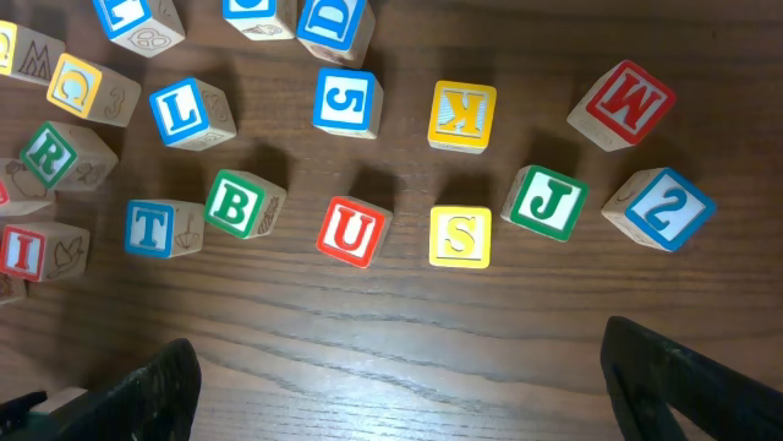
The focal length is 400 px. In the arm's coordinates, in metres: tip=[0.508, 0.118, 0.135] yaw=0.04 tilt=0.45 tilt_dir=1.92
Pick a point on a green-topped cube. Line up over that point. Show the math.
Green-topped cube: pixel (542, 208)
Going straight down, the gripper lands at: (423, 278)
Gap right in the image ~ 0.059 m
Gap up in the image ~ 0.040 m
Image right, in the arm's axes = (cos(yaw), sin(yaw)) = (cos(0.04), sin(0.04)) = (0.999, 0.040)
Image up, in the arm's axes = (-sin(yaw), cos(yaw)) = (-0.040, 0.999)
Move = gap right * image right + gap up * image up = 0.059 * (0.999, 0.040) + 0.040 * (-0.040, 0.999) = (0.057, 0.042) m
Goal = tip + move = (0.508, 0.118) + (0.057, 0.042) = (0.565, 0.160) m
Distance to move = sqrt(0.057**2 + 0.042**2) = 0.071 m
Lined up already (within 0.02 m)? 0.071 >= 0.02, so no
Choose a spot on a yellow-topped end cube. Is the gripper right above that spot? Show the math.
Yellow-topped end cube: pixel (77, 77)
Going straight down, the gripper lands at: (423, 278)
Gap right in the image ~ -0.197 m
Gap up in the image ~ 0.114 m
Image right, in the arm's axes = (cos(yaw), sin(yaw)) = (cos(0.04), sin(0.04)) = (0.999, 0.040)
Image up, in the arm's axes = (-sin(yaw), cos(yaw)) = (-0.040, 0.999)
Move = gap right * image right + gap up * image up = -0.197 * (0.999, 0.040) + 0.114 * (-0.040, 0.999) = (-0.201, 0.106) m
Goal = tip + move = (0.508, 0.118) + (-0.201, 0.106) = (0.307, 0.224) m
Distance to move = sqrt((-0.201)**2 + 0.106**2) = 0.227 m
Lined up (within 0.02 m)? 0.227 >= 0.02, so no
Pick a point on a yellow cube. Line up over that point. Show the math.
Yellow cube: pixel (460, 224)
Going straight down, the gripper lands at: (423, 278)
Gap right in the image ~ 0.020 m
Gap up in the image ~ 0.032 m
Image right, in the arm's axes = (cos(yaw), sin(yaw)) = (cos(0.04), sin(0.04)) = (0.999, 0.040)
Image up, in the arm's axes = (-sin(yaw), cos(yaw)) = (-0.040, 0.999)
Move = gap right * image right + gap up * image up = 0.020 * (0.999, 0.040) + 0.032 * (-0.040, 0.999) = (0.019, 0.033) m
Goal = tip + move = (0.508, 0.118) + (0.019, 0.033) = (0.527, 0.151) m
Distance to move = sqrt(0.019**2 + 0.033**2) = 0.038 m
Lined up already (within 0.02 m)? 0.038 >= 0.02, so no
